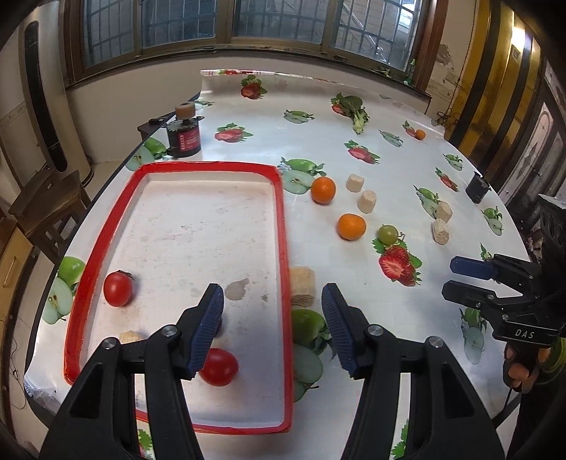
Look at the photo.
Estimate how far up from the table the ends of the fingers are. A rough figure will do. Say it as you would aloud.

Eight centimetres

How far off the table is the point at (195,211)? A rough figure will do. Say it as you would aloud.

Zero centimetres

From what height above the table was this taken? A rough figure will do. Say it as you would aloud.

Twenty centimetres

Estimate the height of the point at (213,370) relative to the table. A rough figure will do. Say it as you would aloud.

Three centimetres

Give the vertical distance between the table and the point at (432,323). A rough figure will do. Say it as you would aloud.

Zero centimetres

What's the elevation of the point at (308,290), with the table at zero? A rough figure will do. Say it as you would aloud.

Three centimetres

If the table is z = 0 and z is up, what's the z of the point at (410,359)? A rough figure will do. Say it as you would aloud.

Thirteen centimetres

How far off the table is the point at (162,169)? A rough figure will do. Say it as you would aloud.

Two centimetres

